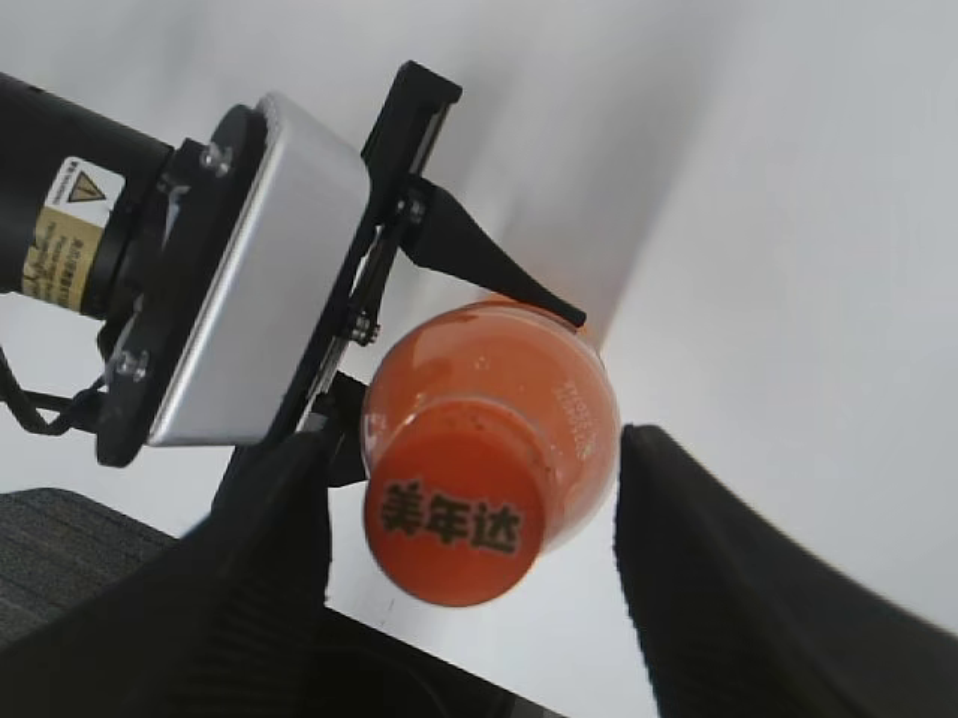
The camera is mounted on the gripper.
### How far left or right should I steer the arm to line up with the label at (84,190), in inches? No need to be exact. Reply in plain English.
Compared with the fingertips, the label at (84,190) sits off to the side by 4 inches to the left.

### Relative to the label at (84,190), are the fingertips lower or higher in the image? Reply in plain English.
The fingertips are lower in the image.

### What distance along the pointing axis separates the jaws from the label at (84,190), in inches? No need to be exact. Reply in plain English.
The forward offset of the label at (84,190) from the gripper's fingertips along the approach axis is 4 inches.

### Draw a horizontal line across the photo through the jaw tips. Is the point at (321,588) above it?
No.

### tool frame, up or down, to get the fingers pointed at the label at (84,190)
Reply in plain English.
To aim directly at the label at (84,190), the end effector must shift, in its own frame, up.

